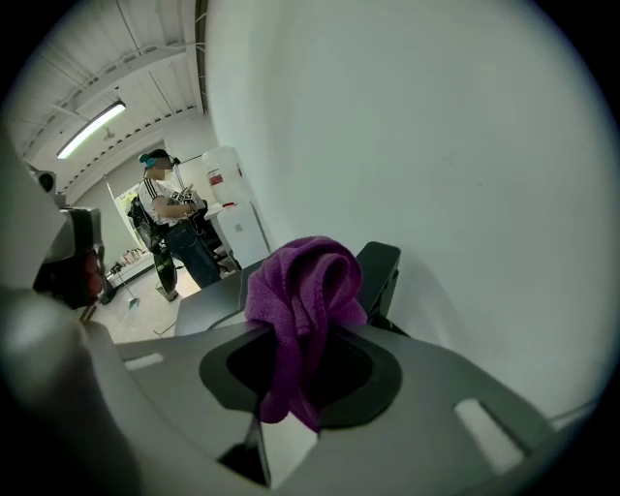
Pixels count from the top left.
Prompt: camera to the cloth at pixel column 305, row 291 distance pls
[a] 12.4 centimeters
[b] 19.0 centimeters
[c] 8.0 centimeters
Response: c

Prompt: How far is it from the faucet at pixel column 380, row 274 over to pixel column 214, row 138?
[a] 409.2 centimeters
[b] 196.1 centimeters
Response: a

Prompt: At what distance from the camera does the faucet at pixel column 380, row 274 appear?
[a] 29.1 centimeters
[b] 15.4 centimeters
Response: b

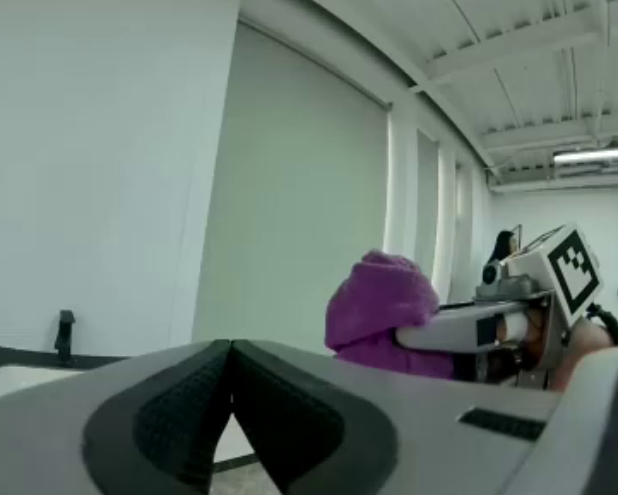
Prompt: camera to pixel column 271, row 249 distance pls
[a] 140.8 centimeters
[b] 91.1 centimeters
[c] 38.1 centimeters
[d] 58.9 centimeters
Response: a

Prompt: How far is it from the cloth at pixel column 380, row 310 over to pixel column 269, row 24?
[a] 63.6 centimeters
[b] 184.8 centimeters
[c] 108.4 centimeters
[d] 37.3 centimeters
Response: b

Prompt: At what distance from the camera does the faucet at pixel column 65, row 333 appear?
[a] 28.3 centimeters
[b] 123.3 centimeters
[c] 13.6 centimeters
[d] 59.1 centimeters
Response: d

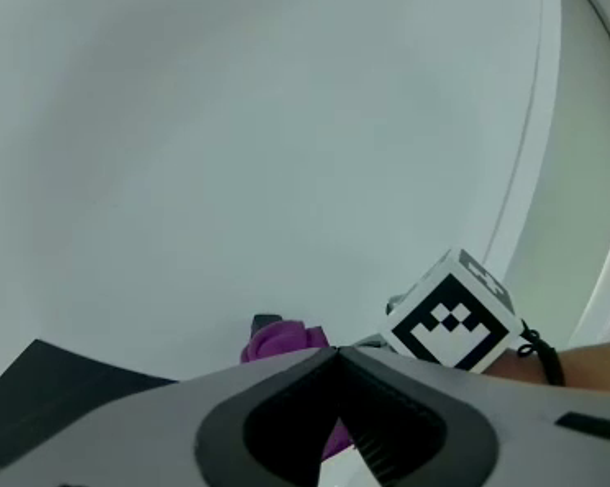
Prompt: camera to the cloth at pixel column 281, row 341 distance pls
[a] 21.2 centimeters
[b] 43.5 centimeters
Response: a

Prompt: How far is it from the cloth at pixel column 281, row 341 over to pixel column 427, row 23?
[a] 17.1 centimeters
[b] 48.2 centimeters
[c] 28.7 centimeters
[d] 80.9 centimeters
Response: b

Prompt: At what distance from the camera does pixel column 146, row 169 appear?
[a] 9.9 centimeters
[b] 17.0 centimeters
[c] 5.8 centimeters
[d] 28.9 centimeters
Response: d

